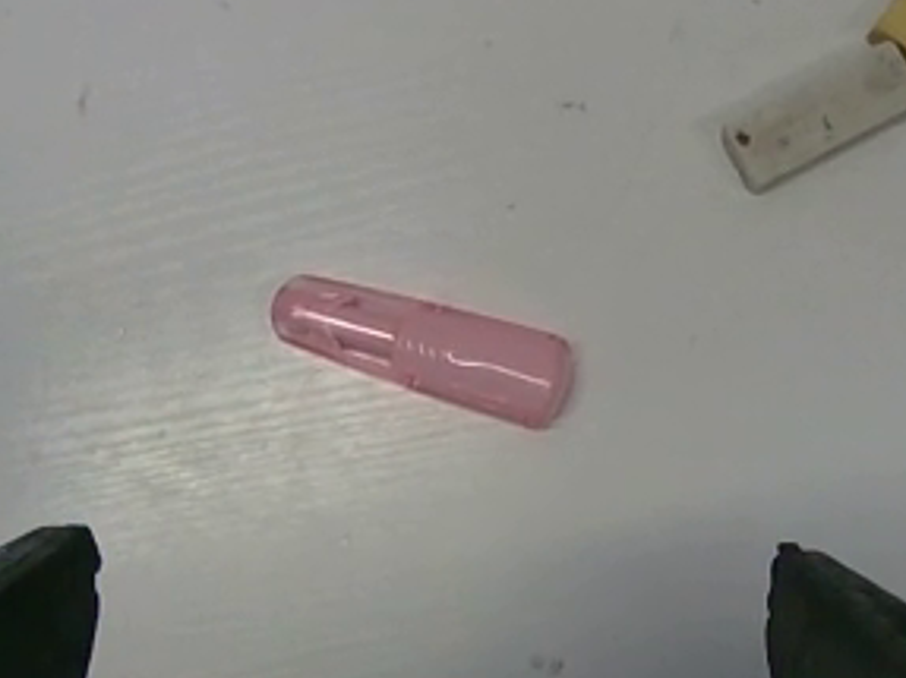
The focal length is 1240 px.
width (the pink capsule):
2.4 centimetres.
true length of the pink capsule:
8.5 centimetres.
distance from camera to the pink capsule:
34.4 centimetres.
